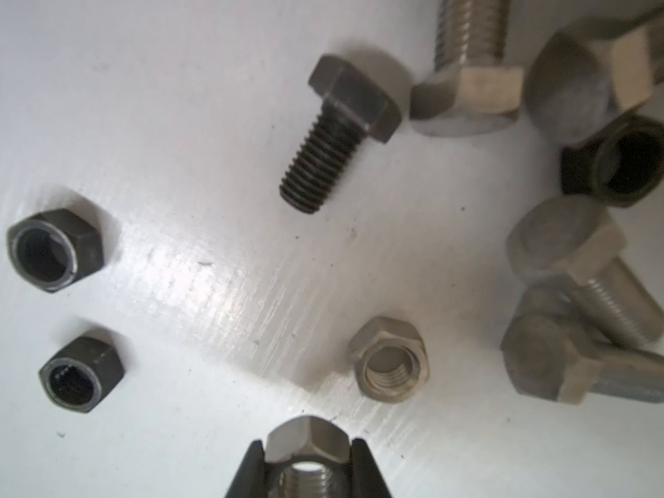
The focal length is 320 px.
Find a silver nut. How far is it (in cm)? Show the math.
Location: (308, 446)
Opposite edges: (270, 467), (349, 467)
Size in pixels = 349 - 270 = 79 px
True size ≈ 2.1 cm
Depth = focal length · true size / size in pixels = 320 · 2.1 / 79 = 8.5 cm
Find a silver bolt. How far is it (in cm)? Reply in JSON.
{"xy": [567, 241], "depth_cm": 8.3}
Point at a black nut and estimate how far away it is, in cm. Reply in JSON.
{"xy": [52, 241], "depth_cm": 9.6}
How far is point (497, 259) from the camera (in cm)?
10.3
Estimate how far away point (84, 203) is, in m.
0.10
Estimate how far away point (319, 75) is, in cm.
7.6
